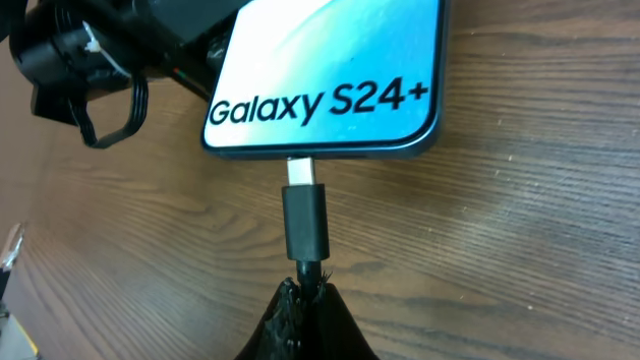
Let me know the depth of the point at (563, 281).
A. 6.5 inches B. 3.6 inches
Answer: A. 6.5 inches
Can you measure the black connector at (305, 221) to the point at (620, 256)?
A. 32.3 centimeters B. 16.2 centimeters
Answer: B. 16.2 centimeters
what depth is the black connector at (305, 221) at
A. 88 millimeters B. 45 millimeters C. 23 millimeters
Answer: A. 88 millimeters
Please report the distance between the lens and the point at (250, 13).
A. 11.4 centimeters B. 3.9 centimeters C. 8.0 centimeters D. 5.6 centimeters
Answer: A. 11.4 centimeters
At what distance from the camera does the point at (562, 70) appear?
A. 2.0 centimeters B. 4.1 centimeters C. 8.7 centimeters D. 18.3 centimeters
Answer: D. 18.3 centimeters
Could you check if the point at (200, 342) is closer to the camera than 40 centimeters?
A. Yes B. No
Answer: A. Yes
